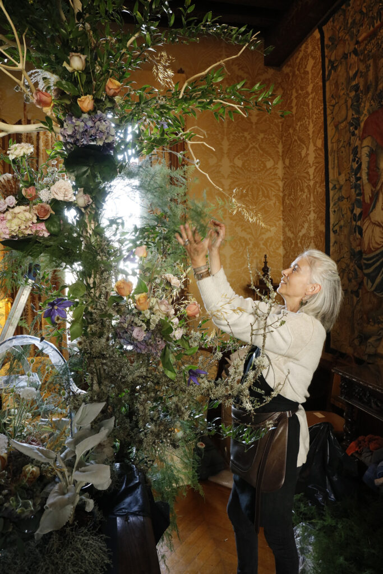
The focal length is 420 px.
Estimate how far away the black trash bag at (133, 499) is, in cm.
98.6
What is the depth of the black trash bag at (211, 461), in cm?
295.7
